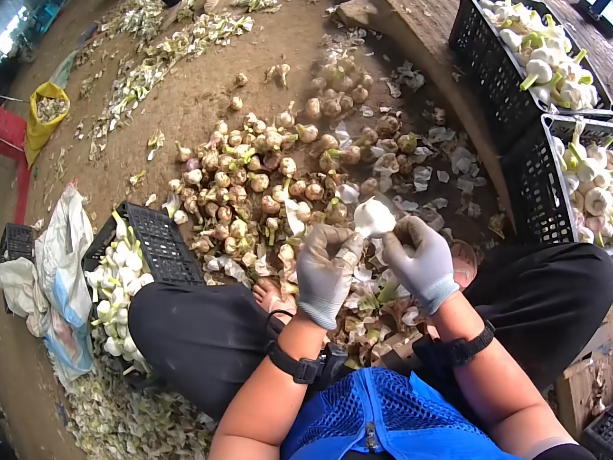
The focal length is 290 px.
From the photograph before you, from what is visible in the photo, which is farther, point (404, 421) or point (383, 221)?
point (383, 221)

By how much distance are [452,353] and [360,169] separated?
57.0cm

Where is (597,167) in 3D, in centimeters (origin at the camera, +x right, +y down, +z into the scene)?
(59.5, -14.8, 37.0)

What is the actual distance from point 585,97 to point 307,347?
70.7cm

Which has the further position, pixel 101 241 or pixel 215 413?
pixel 101 241

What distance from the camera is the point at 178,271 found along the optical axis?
73.6 cm

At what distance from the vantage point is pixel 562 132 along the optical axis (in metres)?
0.419

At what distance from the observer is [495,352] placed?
0.936 feet

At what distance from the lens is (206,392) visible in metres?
0.343

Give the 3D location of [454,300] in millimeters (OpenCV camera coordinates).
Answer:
(187, 91, 330)

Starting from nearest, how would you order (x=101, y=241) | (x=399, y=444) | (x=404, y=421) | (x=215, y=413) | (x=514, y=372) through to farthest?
(x=399, y=444) < (x=404, y=421) < (x=514, y=372) < (x=215, y=413) < (x=101, y=241)

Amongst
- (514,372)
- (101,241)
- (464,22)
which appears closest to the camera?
(514,372)

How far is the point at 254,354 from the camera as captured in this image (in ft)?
1.304

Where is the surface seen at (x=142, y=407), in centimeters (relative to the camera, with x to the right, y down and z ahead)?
(-51.3, 49.1, 63.7)

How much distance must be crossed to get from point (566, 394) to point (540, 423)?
1.847 ft

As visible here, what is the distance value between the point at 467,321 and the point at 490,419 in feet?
0.483

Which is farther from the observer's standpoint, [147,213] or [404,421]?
[147,213]

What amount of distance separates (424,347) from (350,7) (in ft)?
3.653

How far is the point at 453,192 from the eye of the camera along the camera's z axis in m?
0.718

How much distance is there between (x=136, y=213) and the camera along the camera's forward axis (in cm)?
70.1

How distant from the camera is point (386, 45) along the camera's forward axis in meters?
0.849

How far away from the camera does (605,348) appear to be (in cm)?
42.7

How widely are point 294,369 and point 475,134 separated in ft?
2.346
